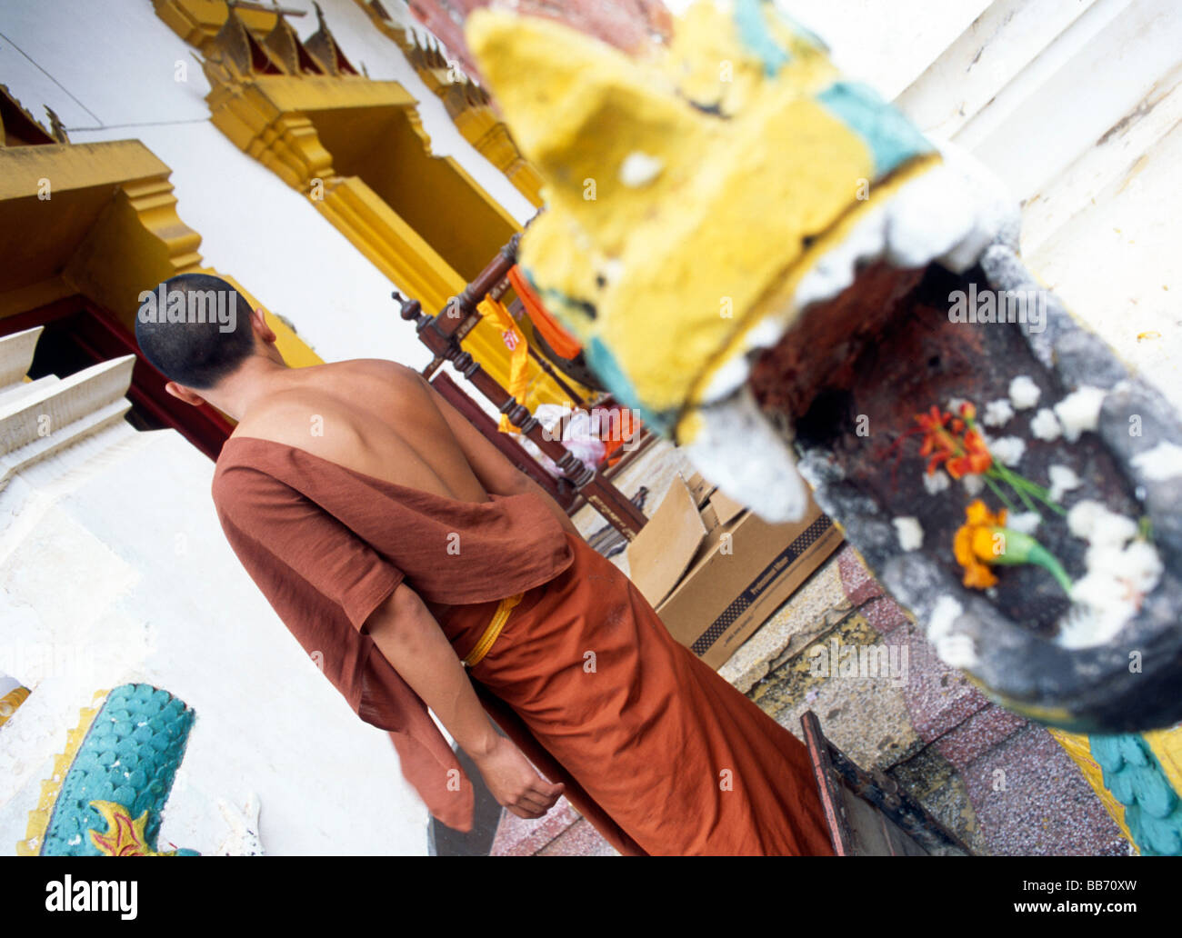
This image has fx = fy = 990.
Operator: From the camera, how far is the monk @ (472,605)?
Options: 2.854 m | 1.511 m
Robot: 1.511 m
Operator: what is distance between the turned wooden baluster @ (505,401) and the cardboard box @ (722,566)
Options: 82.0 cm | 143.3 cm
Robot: 82.0 cm
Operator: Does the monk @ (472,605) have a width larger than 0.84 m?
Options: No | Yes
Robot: No
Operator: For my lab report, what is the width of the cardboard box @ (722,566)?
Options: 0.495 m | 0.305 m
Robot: 0.495 m
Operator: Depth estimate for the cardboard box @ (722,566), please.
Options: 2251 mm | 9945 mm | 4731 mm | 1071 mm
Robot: 2251 mm
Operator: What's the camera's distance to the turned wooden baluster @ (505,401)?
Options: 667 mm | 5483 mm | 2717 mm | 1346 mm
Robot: 2717 mm
